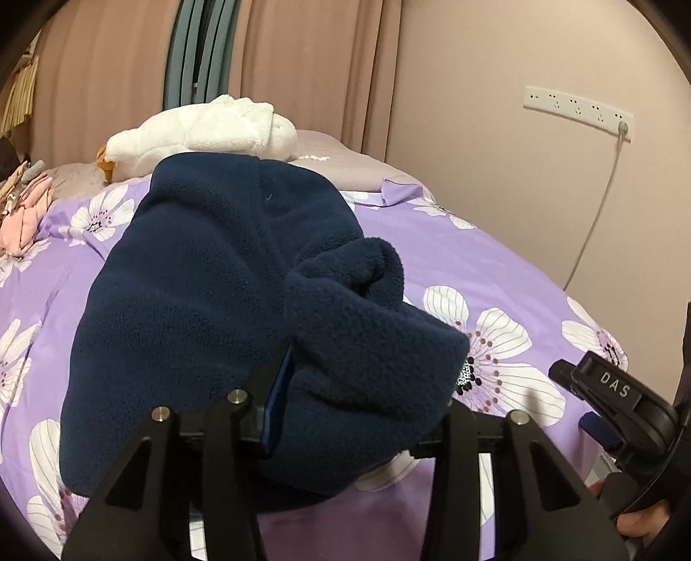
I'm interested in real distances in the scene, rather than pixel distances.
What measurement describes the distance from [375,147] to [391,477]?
162.7 cm

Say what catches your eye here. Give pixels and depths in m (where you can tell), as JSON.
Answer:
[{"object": "power strip", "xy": [579, 112]}, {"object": "purple flowered bedspread", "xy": [497, 268], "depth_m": 0.365}, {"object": "navy fleece garment", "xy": [225, 302], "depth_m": 0.133}, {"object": "white fluffy garment", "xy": [203, 134], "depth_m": 0.478}]

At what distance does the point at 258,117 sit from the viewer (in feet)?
1.75

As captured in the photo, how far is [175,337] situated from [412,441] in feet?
0.37

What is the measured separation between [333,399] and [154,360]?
92mm

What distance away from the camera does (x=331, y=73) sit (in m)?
1.07

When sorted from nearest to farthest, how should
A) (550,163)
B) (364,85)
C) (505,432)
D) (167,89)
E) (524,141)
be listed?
1. (505,432)
2. (550,163)
3. (524,141)
4. (167,89)
5. (364,85)

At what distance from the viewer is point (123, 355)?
0.09 meters

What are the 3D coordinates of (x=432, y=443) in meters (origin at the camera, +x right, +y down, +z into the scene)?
(0.027, 0.049, 0.067)

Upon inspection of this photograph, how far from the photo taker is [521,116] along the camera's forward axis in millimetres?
641

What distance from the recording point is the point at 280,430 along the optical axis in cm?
7.6

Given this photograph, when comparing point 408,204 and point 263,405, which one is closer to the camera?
point 263,405

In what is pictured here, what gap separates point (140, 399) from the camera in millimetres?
88

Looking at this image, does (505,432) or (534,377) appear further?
(534,377)

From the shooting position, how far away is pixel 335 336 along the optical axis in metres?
0.07

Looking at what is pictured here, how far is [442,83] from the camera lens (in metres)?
0.94

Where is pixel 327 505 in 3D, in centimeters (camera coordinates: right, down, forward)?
(-1.0, 12.2, 10.7)
